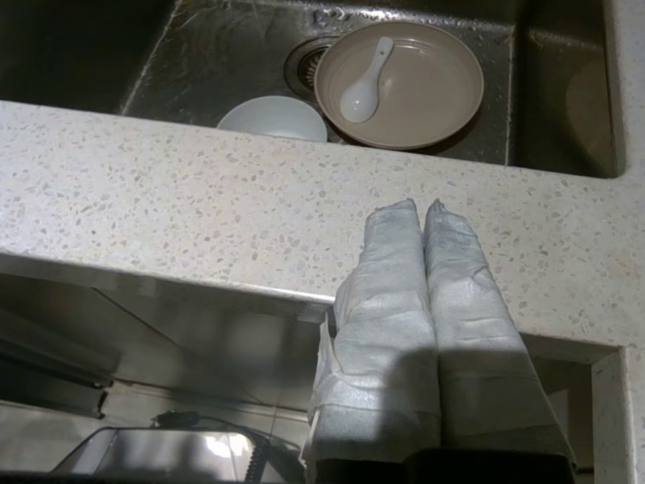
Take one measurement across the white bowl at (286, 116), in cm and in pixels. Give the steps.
Actual size ~ 10.7 cm
Edge pixels: (231, 110), (323, 121)
Size in pixels = sqrt((323 - 231)**2 + (121 - 110)**2) = 93 px
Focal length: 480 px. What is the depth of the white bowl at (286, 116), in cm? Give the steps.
Depth = focal length * actual size / size in pixels = 480 * 10.7 / 93 = 55.2 cm
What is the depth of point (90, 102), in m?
0.56
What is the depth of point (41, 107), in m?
0.31
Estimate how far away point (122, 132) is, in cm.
30.3
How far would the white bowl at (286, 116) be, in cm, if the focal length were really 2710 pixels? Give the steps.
Depth = focal length * actual size / size in pixels = 2710 * 10.7 / 93 = 311.8 cm
